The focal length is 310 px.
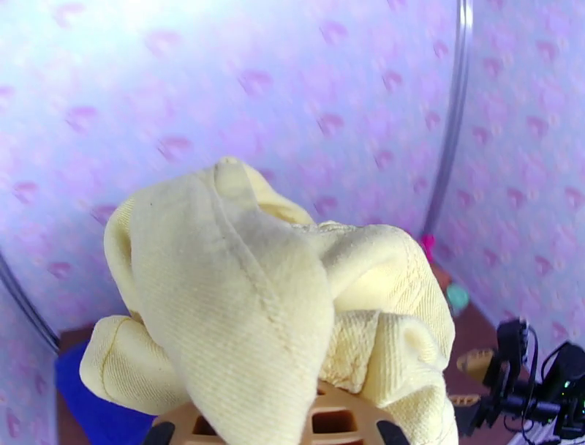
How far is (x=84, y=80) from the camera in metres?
0.373

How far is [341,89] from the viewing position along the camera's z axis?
0.561m

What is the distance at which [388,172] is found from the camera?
0.737 meters

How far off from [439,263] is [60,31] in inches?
45.56

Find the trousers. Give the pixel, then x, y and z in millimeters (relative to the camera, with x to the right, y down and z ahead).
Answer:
(241, 293), at (-8, 13, 65)

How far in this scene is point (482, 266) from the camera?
29.27 inches

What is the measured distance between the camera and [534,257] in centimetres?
56.3

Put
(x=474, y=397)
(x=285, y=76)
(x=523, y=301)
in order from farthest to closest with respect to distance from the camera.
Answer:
(x=523, y=301) > (x=285, y=76) > (x=474, y=397)

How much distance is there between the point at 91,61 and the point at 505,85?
2.881 ft

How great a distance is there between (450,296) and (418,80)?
537 mm

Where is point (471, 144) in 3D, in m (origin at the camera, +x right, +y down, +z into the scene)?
(0.528, -0.236, 0.691)

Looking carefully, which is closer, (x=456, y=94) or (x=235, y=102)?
(x=235, y=102)

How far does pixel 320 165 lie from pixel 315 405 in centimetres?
61.7

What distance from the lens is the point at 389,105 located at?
62.3 centimetres

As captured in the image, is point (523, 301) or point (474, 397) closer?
point (474, 397)

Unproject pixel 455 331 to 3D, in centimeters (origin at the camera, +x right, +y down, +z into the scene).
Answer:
(44.4, 25.0, 64.2)

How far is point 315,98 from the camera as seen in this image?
556mm

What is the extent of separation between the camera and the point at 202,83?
463mm
